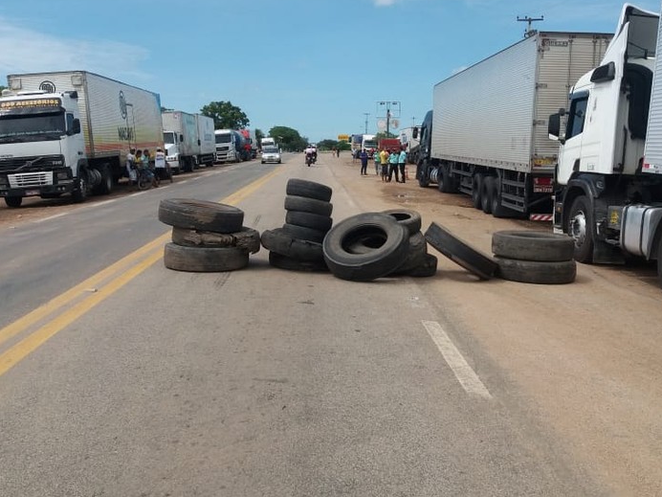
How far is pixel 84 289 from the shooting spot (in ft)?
27.0

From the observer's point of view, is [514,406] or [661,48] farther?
[661,48]

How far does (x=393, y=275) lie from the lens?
930 cm

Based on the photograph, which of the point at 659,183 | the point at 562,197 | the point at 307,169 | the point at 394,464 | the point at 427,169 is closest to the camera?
the point at 394,464

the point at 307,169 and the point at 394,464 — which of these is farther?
the point at 307,169

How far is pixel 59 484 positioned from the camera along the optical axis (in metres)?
3.52

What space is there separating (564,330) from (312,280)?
3392 mm

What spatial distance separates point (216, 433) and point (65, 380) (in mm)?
1531

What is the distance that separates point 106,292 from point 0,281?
1979 mm

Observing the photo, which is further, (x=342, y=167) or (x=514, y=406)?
(x=342, y=167)

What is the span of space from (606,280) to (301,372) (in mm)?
6234

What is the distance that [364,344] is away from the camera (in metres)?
6.01

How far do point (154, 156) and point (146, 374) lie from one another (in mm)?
31113

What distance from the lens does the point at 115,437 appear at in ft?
13.4

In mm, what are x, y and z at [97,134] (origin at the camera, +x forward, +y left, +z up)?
(25528, 8892, 4333)

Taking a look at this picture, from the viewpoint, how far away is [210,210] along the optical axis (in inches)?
353

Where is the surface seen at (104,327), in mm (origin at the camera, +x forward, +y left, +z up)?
(6437, 2146, -751)

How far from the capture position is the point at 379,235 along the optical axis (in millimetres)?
9522

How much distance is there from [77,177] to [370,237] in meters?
16.2

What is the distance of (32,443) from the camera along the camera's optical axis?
3982mm

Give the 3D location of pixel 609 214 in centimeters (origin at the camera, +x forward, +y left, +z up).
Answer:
(1027, -425, 51)

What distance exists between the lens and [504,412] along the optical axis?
4502mm

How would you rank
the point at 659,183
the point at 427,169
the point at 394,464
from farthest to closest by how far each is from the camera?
the point at 427,169
the point at 659,183
the point at 394,464
